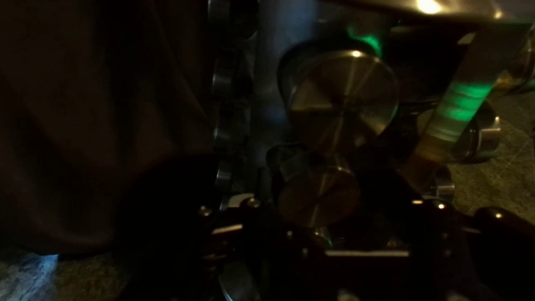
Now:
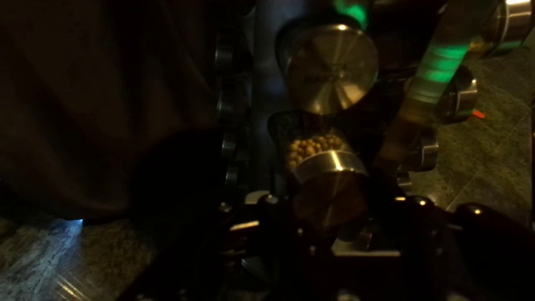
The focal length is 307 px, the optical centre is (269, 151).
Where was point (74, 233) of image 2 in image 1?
[47, 270]
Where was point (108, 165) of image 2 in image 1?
[91, 194]
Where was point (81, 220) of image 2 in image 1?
[56, 255]
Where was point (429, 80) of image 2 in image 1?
[449, 118]
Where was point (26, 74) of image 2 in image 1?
[4, 96]
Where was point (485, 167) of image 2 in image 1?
[491, 201]
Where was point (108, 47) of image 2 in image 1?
[98, 68]
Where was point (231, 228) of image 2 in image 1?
on the gripper
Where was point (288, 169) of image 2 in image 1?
moved
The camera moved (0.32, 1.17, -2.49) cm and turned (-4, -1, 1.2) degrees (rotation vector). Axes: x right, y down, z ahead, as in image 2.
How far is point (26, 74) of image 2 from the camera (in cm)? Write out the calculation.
Match in image 1: (4, 96)
Lens distortion: small
Corrected for the turn = (4, 96) rotated by (4, 1, -1.2) degrees = (8, 80)
Disparity in x = 8 - 26 = -18 px
Pixels from centre = 8 - 269 = -261 px
Depth = (focal length · move right - pixels from centre · move ahead) / disparity = (307 · 0.32 - (-261) · (-2.49)) / (-18) = (98.24 - 649.89) / (-18) = -551.65 / (-18) = 30.6 cm
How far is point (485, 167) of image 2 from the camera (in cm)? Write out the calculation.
Match in image 1: (491, 201)
Lens distortion: small
Corrected for the turn = (491, 201) rotated by (4, 1, -1.2) degrees = (498, 175)
Disparity in x = 498 - 485 = 13 px
Pixels from centre = 498 - 269 = 229 px
Depth = (focal length · move right - pixels from centre · move ahead) / disparity = (307 · 0.32 - 229 · (-2.49)) / 13 = (98.24 - (-570.21)) / 13 = 668.45 / 13 = 51.4 cm
